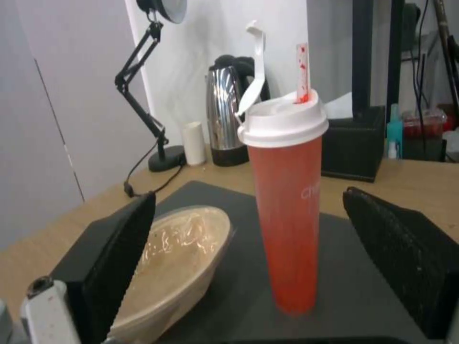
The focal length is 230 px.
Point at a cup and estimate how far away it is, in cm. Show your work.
Location: (191, 132)
Edge pixels: (183, 145), (204, 142)
Span in pixels = sqrt((204 - 183)^2 + (145 - 142)^2) = 21 px
Real span ≈ 6.8 cm
Depth = focal length * real span / span in pixels = 230 * 6.8 / 21 = 74.5 cm
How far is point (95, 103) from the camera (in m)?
1.069
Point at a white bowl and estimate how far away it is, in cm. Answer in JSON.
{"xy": [189, 238], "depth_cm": 37.4}
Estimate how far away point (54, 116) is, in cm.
99.0
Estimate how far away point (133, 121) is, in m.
1.171
